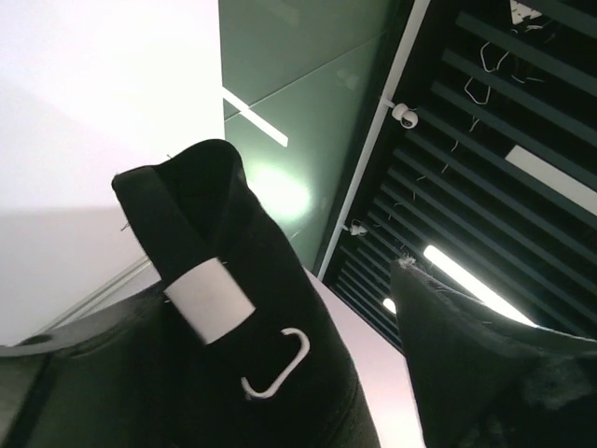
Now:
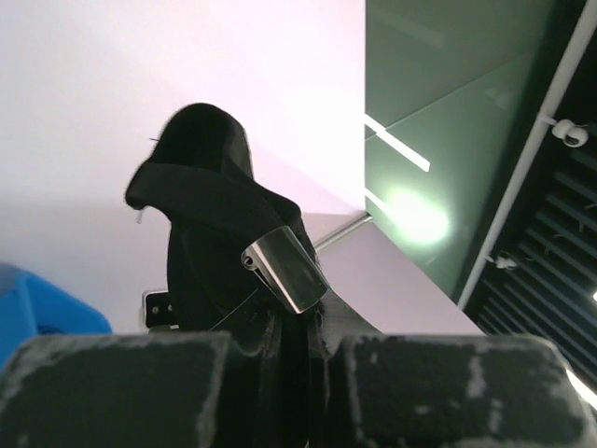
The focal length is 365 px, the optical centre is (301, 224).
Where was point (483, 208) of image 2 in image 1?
[338, 182]
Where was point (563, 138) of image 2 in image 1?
[400, 120]
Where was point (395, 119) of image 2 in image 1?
[258, 98]
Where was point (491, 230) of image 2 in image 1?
[345, 201]
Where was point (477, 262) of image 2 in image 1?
[334, 231]
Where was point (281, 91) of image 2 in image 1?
[123, 61]
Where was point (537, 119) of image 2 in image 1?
[380, 102]
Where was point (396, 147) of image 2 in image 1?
[258, 126]
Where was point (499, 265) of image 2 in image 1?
[352, 232]
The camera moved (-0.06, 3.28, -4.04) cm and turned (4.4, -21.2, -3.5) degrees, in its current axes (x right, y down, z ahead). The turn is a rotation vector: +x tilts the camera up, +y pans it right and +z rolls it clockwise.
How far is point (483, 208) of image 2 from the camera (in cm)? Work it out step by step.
Match in image 1: (338, 182)
Lens distortion: small
Corrected for the turn = (338, 182) rotated by (-4.4, 21.2, 3.5) degrees = (488, 214)
Shift in y = 214 - 208 = 6 px, too small to triangulate
Depth by eye: about 198.2 cm
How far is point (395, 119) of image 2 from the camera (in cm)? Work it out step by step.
Match in image 1: (258, 98)
Lens distortion: small
Corrected for the turn = (258, 98) rotated by (-4.4, 21.2, 3.5) degrees = (402, 128)
Shift in y = 128 - 119 = 9 px, too small to triangulate
Depth by eye: about 109.5 cm
